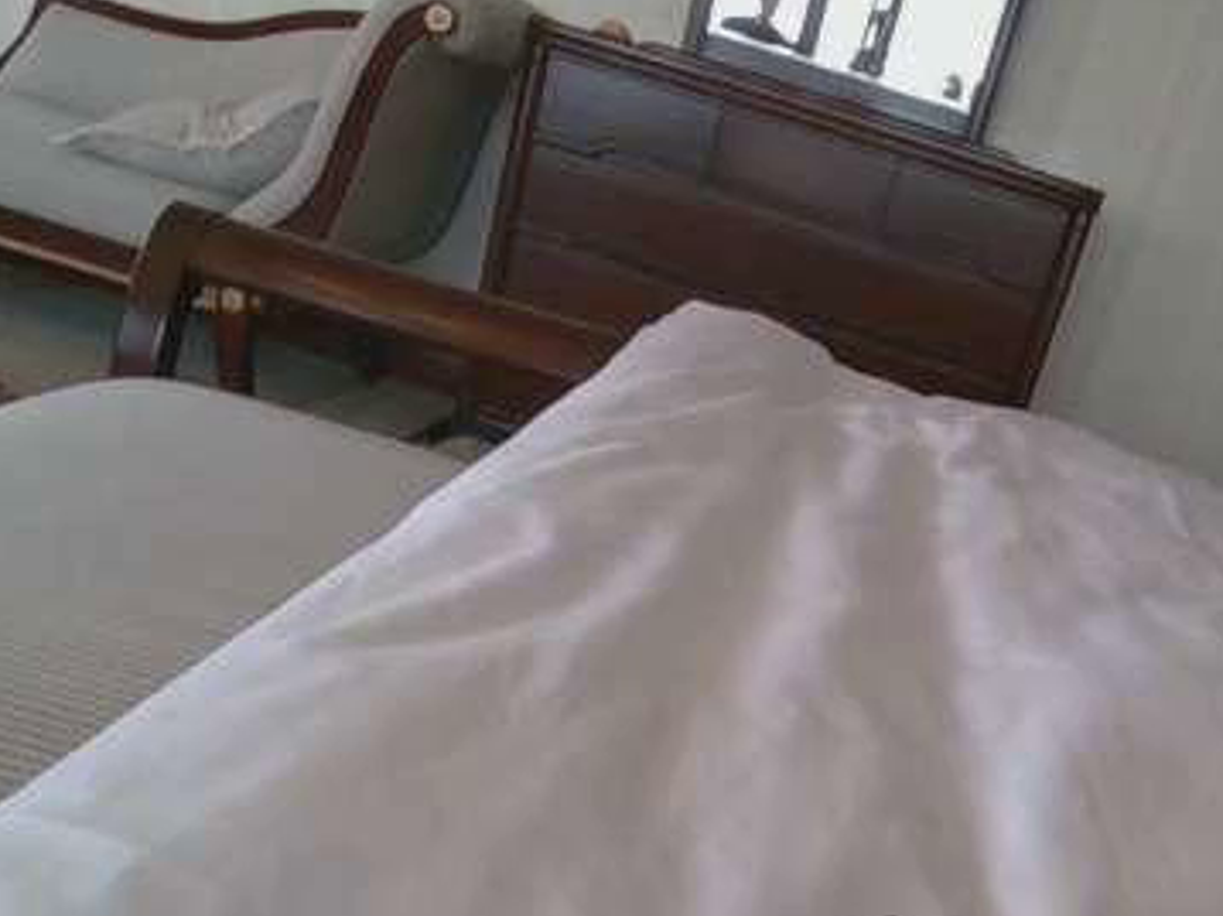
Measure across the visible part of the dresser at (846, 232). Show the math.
Actual size ≈ 113.1 cm
Edges: (510, 160), (1071, 280)
Size in pixels = sqrt((1071 - 510)^2 + (280 - 160)^2) = 574 px
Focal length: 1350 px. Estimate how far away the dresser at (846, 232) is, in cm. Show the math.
Depth = focal length * actual size / size in pixels = 1350 * 113.1 / 574 = 266.0 cm
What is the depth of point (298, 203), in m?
2.432
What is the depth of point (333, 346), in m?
3.133
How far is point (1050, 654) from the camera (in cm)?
63.9
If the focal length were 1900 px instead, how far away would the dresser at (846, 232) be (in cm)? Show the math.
Depth = focal length * actual size / size in pixels = 1900 * 113.1 / 574 = 374.4 cm
